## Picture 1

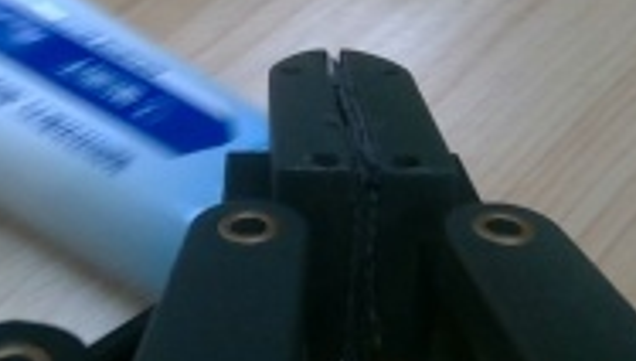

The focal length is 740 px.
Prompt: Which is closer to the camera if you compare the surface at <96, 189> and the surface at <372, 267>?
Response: the surface at <372, 267>

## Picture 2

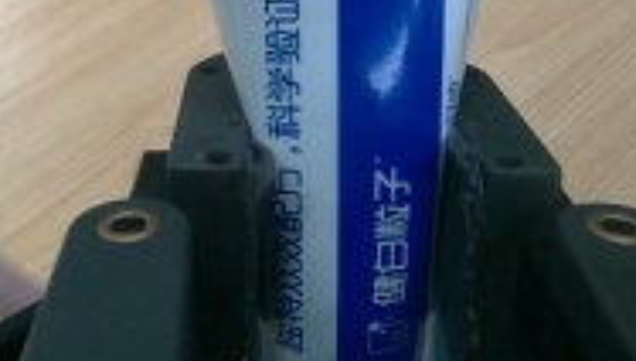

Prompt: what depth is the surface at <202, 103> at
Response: 9.3 cm

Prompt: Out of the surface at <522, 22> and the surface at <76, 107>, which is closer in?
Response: the surface at <76, 107>

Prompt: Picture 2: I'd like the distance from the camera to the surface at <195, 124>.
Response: 8.8 cm

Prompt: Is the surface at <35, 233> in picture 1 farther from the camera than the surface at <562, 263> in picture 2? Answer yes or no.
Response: yes

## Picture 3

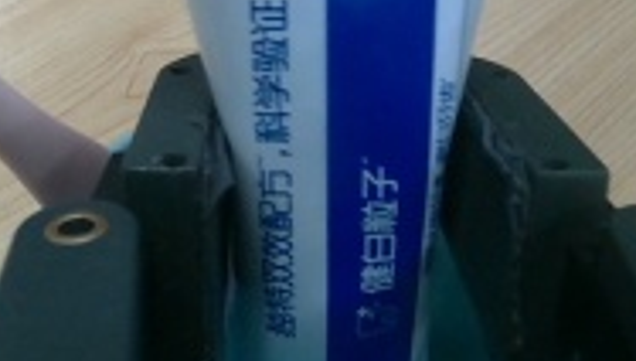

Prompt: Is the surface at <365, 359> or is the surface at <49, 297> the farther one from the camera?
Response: the surface at <365, 359>

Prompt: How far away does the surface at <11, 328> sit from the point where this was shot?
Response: 6.0 cm

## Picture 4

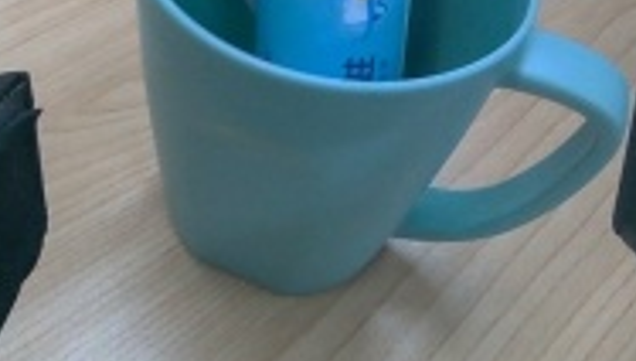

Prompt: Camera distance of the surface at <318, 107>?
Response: 13.8 cm

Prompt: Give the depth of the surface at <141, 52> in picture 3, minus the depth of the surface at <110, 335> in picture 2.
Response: 18.4 cm

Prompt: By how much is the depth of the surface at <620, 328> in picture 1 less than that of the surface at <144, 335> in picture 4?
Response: 14.0 cm

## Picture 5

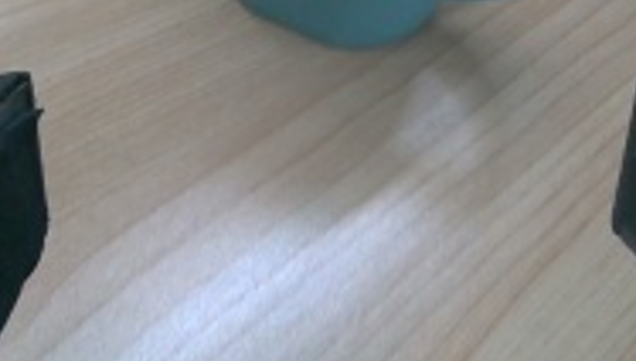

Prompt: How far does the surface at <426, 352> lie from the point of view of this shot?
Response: 17.5 cm

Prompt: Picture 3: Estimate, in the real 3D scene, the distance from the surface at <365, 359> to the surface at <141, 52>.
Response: 17.6 cm

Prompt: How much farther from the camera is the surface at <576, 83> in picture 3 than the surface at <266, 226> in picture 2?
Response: 17.4 cm

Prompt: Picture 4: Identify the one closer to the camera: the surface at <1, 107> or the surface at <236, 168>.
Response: the surface at <1, 107>

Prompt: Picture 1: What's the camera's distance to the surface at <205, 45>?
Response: 16.5 cm

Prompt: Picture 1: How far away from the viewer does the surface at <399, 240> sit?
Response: 8.7 cm

